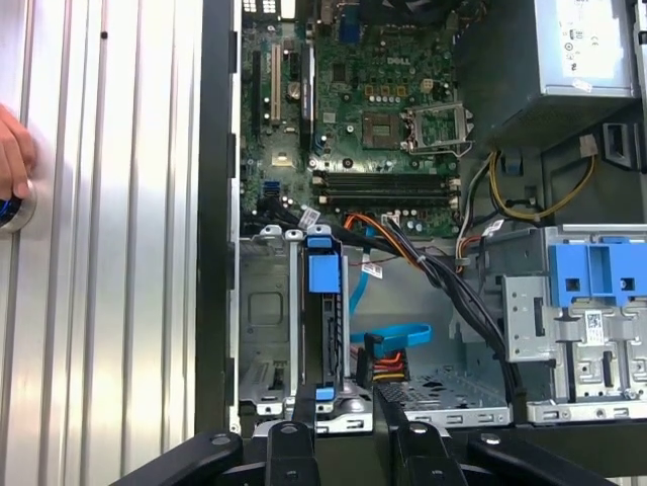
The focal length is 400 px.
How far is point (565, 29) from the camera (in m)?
0.319
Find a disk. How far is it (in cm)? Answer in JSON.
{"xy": [320, 290], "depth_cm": 28.3}
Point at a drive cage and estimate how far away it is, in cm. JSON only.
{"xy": [591, 339], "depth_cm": 29.1}
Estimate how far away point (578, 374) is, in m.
0.290
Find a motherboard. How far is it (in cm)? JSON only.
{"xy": [374, 122], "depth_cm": 44.5}
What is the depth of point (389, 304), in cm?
44.7
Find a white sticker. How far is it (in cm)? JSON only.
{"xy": [586, 46], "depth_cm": 31.9}
